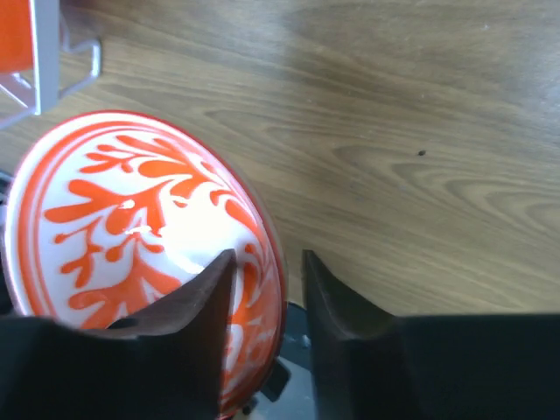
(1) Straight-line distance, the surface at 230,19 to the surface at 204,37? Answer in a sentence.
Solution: distance from the surface at 230,19 to the surface at 204,37 is roughly 22 millimeters
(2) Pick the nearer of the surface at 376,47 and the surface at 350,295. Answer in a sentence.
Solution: Of the surface at 376,47 and the surface at 350,295, nearest the camera position is the surface at 350,295.
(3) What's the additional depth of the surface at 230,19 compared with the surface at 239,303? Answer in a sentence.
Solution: From the camera, the surface at 230,19 is more distant than the surface at 239,303 by 37 millimeters.
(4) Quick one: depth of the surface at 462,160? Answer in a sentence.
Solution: The z-distance from the camera to the surface at 462,160 is 175 millimeters.
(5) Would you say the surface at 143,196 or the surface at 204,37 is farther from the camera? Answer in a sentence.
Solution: Of the two, the surface at 143,196 and the surface at 204,37, the farther is the surface at 204,37.
